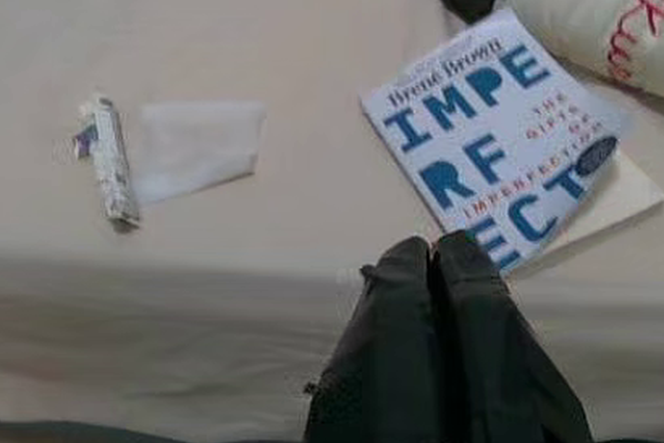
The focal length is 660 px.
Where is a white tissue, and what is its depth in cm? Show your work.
Pixel: (194, 146)
Edge pixels: (131, 153), (257, 153)
Apparent size = 257 - 131 = 126 px
True size: about 9.8 cm
Depth = focal length * true size / apparent size = 660 * 9.8 / 126 = 51.3 cm
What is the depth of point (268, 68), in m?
0.557
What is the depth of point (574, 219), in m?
0.435
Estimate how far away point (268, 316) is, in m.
0.450
